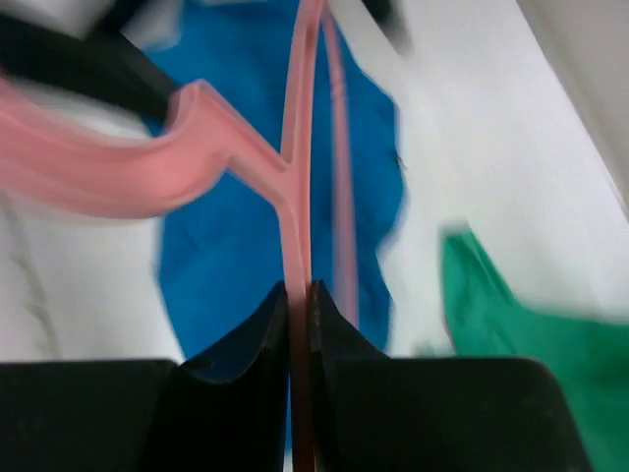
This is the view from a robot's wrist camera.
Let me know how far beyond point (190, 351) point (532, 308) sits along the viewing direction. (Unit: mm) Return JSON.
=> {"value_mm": 106}
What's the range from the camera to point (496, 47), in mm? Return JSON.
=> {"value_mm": 530}
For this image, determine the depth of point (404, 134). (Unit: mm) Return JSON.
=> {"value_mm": 459}
